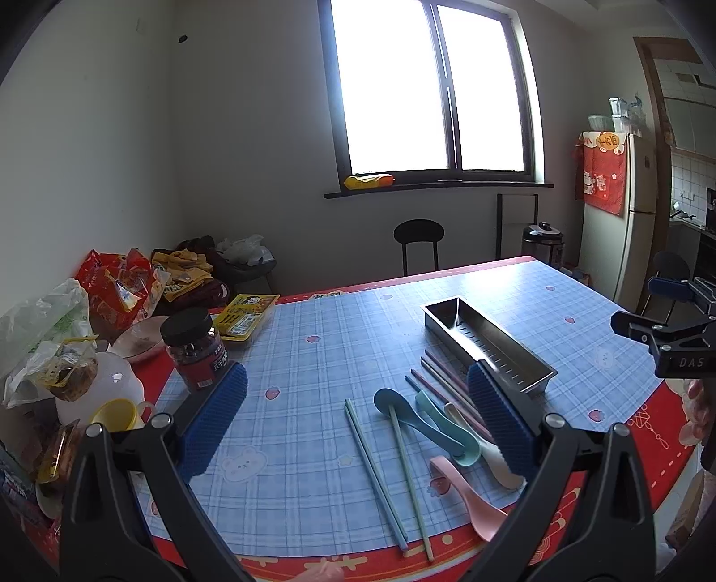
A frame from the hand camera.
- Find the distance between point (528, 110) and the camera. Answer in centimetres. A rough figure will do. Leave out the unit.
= 138
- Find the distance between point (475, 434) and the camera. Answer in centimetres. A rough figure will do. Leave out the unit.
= 29
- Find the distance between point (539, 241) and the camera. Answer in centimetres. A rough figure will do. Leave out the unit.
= 127
